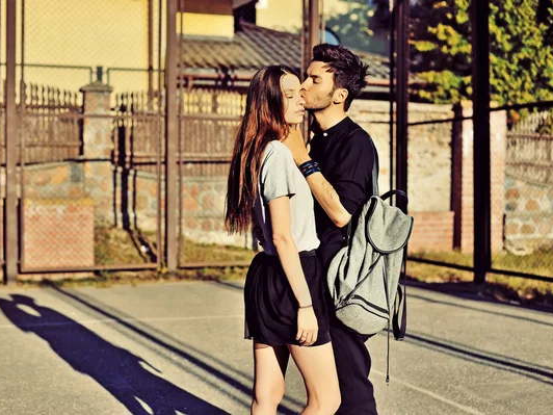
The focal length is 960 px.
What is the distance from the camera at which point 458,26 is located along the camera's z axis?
24.1 meters

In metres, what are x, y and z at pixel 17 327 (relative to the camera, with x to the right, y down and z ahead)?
(-2.59, 1.19, 9.57)

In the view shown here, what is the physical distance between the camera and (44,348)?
832cm

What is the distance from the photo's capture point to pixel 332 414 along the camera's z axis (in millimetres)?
4014

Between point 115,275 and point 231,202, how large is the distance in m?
10.1

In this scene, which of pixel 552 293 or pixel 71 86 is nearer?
pixel 552 293

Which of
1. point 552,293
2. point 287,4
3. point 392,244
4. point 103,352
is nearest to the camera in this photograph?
point 392,244

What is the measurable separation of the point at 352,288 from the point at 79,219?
964 cm

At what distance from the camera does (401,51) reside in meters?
13.9

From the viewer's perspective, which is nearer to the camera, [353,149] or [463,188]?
[353,149]

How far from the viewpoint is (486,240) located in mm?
12344

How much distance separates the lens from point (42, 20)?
2135 centimetres

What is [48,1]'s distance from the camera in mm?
21472

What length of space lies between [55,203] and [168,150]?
5.88 feet

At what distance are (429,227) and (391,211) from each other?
13.2 m

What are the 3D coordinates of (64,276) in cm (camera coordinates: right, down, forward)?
(-297, 96, 1347)

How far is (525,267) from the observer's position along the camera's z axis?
16.2 m

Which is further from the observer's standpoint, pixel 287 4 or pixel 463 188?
pixel 287 4

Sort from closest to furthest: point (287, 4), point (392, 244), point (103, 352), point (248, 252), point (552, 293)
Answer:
point (392, 244)
point (103, 352)
point (552, 293)
point (248, 252)
point (287, 4)

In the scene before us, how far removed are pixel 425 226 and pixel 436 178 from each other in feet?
3.85

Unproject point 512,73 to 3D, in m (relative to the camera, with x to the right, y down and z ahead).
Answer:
(5.42, -3.07, 22.05)

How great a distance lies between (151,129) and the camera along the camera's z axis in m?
16.8

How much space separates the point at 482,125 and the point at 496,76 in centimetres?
1016
